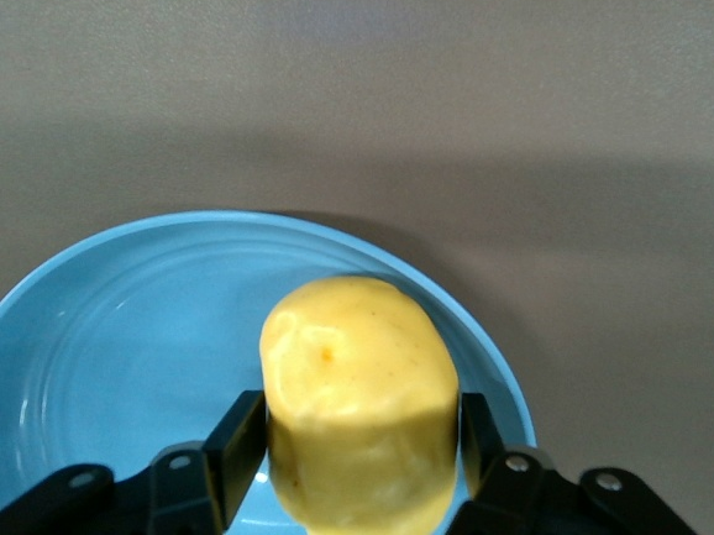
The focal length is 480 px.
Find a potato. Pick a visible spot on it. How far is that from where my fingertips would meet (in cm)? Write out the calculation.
Where the fingertips would meet: at (366, 414), depth ≈ 16.4 cm
Potato: at (358, 387), depth ≈ 13.0 cm
Forward = object depth - fingertip depth = 13.0 - 16.4 = -3.4 cm
Right of the fingertips ≈ 0.0 cm
Down from the fingertips ≈ -2.0 cm
Distance = √(forward² + right² + down²) = √((-3.4)² + 0.0² + (-2.0)²) = 3.9 cm
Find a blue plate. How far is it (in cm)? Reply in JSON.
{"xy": [124, 325], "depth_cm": 16.8}
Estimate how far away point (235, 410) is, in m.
0.140
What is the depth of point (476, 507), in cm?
9.2
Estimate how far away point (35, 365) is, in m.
0.166
